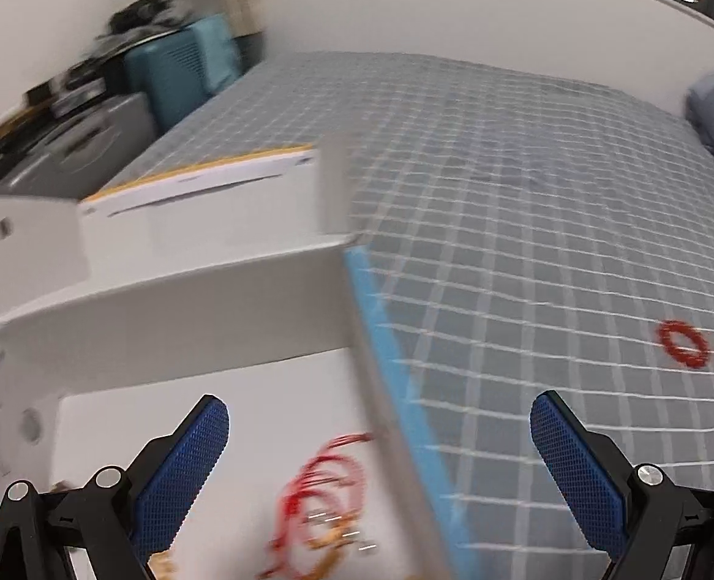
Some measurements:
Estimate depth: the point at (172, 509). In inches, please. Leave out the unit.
3
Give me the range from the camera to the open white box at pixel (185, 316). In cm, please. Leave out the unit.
27
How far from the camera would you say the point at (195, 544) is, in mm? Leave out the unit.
218
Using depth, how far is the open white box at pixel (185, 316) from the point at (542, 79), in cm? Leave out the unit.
110
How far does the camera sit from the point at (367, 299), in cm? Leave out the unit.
23
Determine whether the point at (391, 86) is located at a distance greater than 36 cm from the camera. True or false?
true
